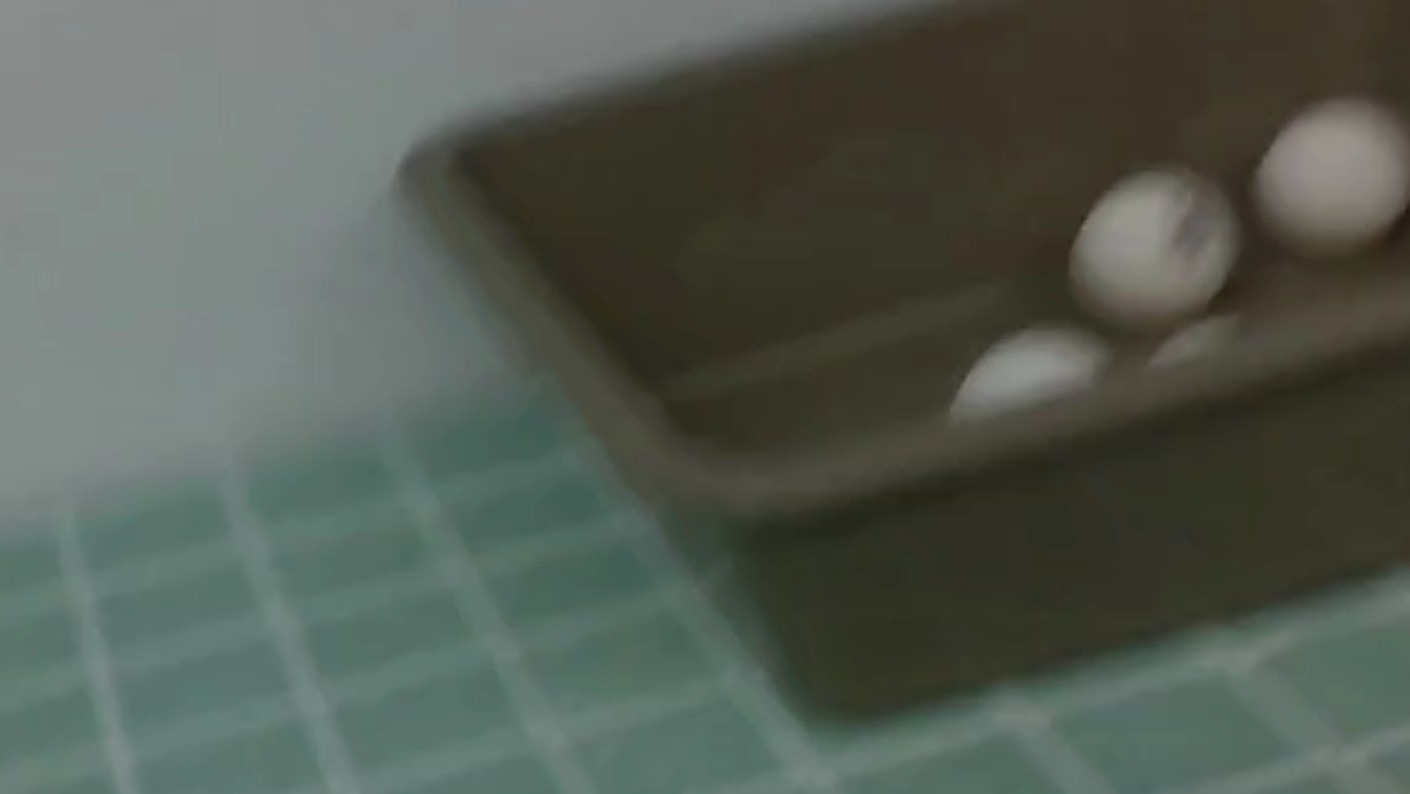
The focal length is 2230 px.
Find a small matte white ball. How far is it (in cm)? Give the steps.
Position in the image: (1334, 186)
Edge pixels: (1288, 126), (1391, 229)
Size in pixels = √((1391 - 1288)² + (229 - 126)²) = 146 px
Physical size ≈ 4.0 cm
Distance = focal length × physical size / size in pixels = 2230 × 4.0 / 146 = 61.1 cm
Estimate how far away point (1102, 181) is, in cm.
63.9
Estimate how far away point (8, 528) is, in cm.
64.9
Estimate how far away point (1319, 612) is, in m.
0.508
